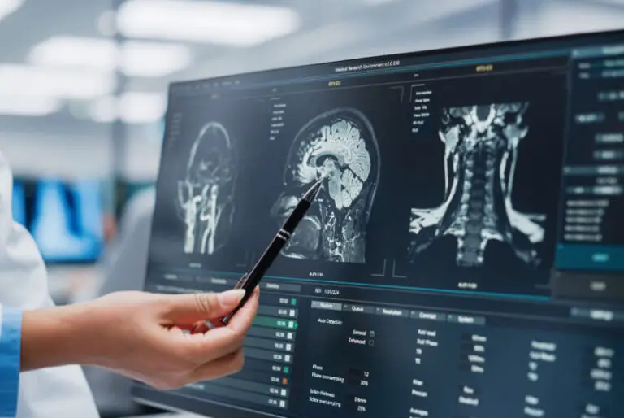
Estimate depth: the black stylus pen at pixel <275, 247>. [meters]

Maybe 0.730 m.

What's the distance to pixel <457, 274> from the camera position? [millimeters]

Maybe 686 mm.

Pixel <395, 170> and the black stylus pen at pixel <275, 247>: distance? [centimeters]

Looks like 10.2 cm.

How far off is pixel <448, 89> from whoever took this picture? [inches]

Around 27.9 in.

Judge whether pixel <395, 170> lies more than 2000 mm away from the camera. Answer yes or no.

No

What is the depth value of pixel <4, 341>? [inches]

28.5 in, roughly.

